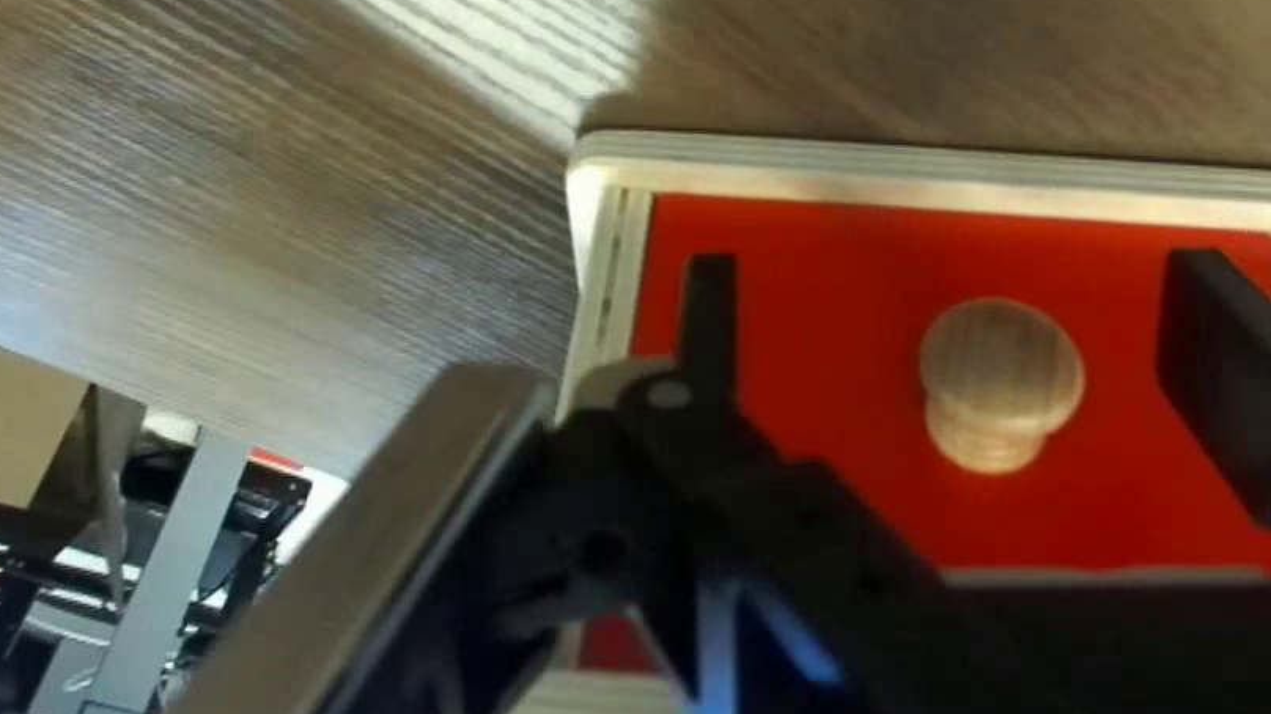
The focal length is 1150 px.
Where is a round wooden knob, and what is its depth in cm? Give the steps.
Location: (1001, 376)
Endpoints: (1002, 298), (1002, 474)
Size in pixels = 474 - 298 = 176 px
True size ~ 2.7 cm
Distance from the camera = focal length * true size / size in pixels = 1150 * 2.7 / 176 = 17.6 cm
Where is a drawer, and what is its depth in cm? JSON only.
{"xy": [864, 332], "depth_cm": 20.0}
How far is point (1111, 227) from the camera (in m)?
0.22
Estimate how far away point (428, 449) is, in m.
0.11
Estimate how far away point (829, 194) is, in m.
0.22
